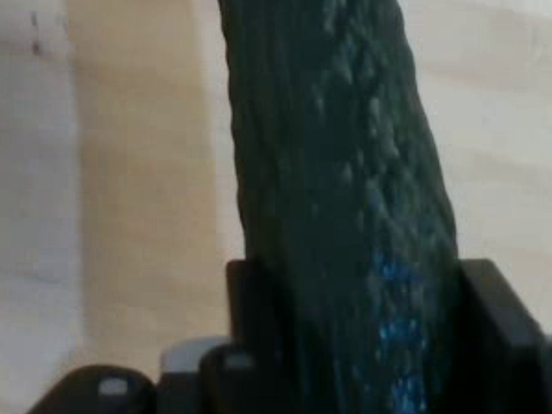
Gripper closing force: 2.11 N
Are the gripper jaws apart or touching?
Apart

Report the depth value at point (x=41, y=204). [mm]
274

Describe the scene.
A dark green cucumber with bumpy skin extends from the top of the view down between two black gripper jaws. Behind it is a pale wooden surface with a tan stripe on the left. The lower part of the image is dark, with bluish glints on the skin.

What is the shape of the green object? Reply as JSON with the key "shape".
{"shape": "long and roughly cylindrical"}

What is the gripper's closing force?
The gripper's closing force is 2.11 N.

